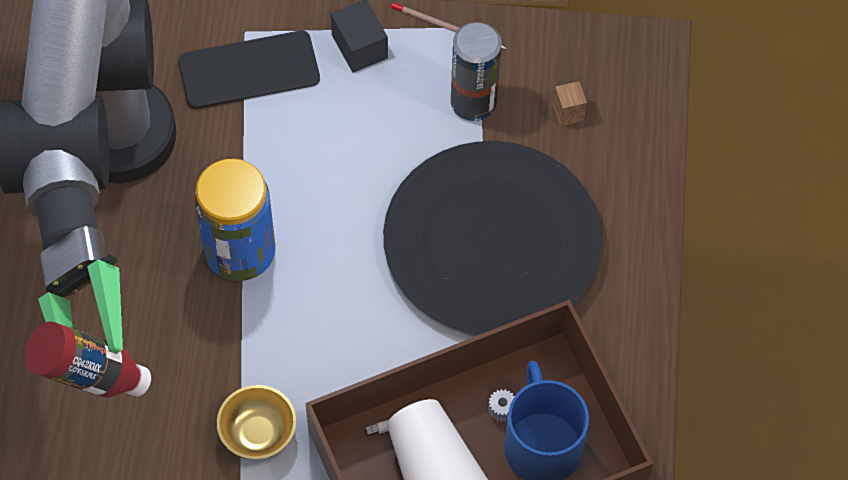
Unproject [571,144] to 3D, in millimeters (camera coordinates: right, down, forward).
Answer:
(168, -108, 2391)

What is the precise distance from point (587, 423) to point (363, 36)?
1.785ft

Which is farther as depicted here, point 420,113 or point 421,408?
point 420,113

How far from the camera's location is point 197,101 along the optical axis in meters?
2.399

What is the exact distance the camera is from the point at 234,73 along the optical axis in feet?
7.928

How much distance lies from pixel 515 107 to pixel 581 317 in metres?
0.273

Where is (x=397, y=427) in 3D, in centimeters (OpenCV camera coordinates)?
(-2.7, 19.3, 216.1)

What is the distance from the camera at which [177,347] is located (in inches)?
89.42

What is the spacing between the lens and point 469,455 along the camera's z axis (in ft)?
7.042

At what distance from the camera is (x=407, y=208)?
2.335 metres

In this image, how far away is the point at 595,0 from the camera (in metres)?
3.556

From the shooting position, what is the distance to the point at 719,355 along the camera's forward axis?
3.262 m

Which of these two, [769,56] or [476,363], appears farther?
[769,56]

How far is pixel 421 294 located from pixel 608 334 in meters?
0.208

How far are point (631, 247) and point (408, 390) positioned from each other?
0.305m

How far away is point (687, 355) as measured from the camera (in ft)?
10.701

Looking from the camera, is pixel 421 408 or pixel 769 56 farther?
pixel 769 56
